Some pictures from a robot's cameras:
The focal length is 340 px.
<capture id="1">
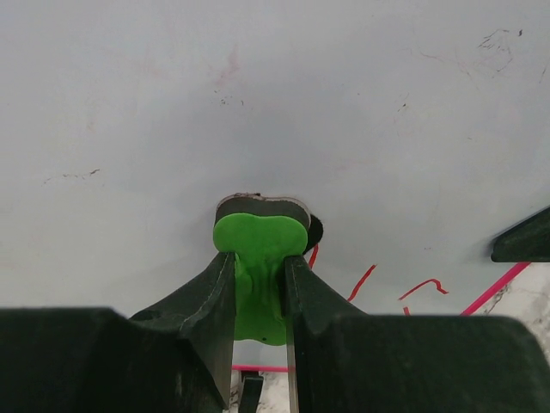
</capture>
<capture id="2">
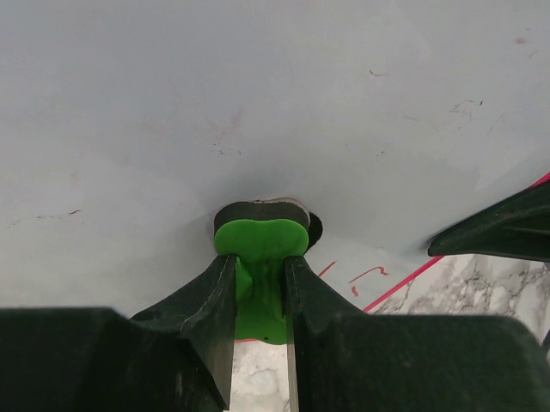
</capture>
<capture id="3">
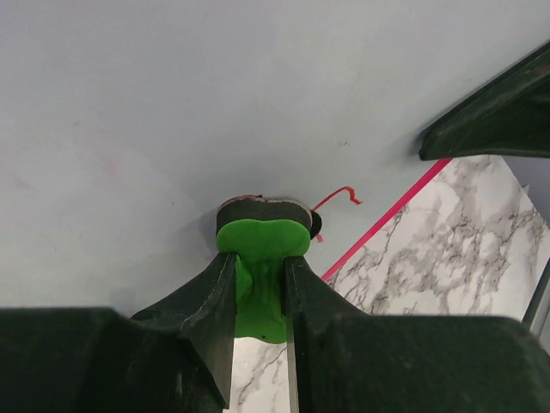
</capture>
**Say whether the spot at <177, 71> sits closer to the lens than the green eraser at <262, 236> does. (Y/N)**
Y.

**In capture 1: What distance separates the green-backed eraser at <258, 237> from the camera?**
12.4 cm.

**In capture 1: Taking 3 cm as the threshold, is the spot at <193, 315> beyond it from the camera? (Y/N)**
Y.

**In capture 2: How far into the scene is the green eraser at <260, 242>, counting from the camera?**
12.4 cm.

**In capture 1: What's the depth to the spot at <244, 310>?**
13.5 cm.

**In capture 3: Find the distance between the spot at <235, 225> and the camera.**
12.5 cm.

